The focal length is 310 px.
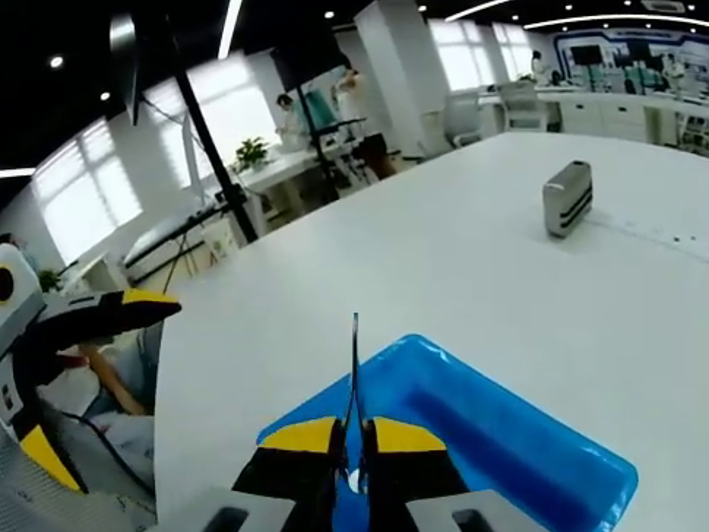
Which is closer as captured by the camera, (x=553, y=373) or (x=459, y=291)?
(x=553, y=373)

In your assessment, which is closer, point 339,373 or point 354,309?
point 339,373

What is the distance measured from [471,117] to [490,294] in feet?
7.723

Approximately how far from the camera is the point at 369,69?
383.7 centimetres

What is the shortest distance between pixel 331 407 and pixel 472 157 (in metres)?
0.759

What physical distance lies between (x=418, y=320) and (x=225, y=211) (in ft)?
2.257

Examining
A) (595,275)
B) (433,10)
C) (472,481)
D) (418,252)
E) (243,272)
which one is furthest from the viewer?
(433,10)

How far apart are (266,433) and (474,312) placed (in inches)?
7.99

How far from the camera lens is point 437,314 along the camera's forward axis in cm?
28.1

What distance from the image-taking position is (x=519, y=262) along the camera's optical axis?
306 millimetres

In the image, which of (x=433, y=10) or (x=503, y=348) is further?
(x=433, y=10)

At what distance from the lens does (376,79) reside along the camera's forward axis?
3.773 meters

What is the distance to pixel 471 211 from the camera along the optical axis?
45.6 centimetres

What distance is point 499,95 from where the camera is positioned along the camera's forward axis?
2.296 metres

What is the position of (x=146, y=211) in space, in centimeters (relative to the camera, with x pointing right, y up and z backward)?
(-269.4, 72.0, -332.2)

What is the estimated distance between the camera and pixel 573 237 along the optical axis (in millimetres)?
306

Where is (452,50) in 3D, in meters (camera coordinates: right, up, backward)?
(1.634, 3.571, -4.020)

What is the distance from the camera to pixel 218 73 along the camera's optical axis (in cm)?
320.8

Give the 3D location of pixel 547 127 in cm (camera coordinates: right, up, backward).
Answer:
(163.3, 116.8, -205.0)

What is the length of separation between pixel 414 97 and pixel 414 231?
3.414 meters

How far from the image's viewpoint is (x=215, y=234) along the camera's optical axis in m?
0.590

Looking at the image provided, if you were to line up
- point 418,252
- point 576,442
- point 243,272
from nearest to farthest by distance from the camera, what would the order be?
point 576,442
point 418,252
point 243,272

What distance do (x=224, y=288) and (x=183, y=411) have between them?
0.268 metres
